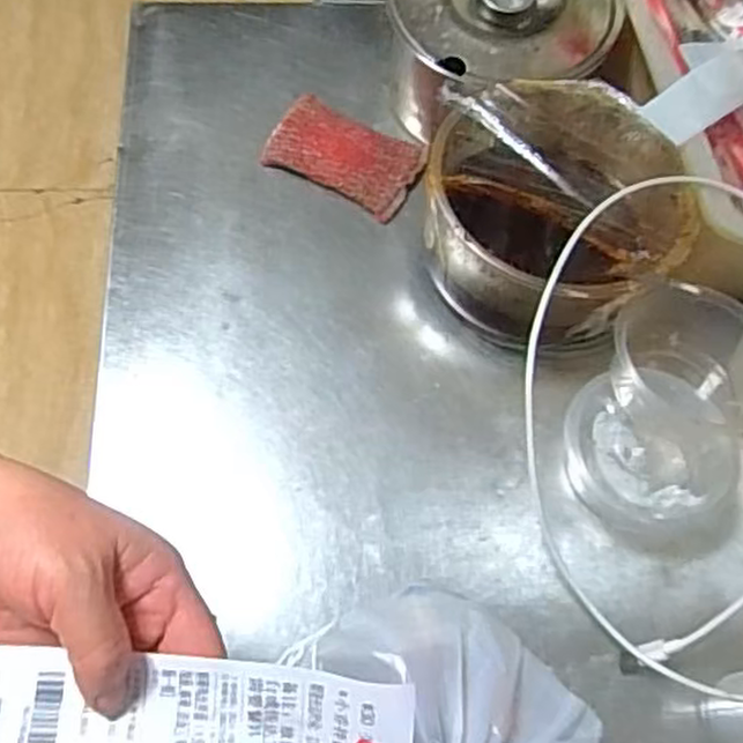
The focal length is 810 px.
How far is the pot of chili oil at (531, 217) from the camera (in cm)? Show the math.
Edges: (424, 214), (698, 214)
Physical size: about 19.0 cm
Size in pixels = 698 - 424 = 274 px
Distance = focal length * physical size / size in pixels = 810 * 19.0 / 274 = 56.2 cm
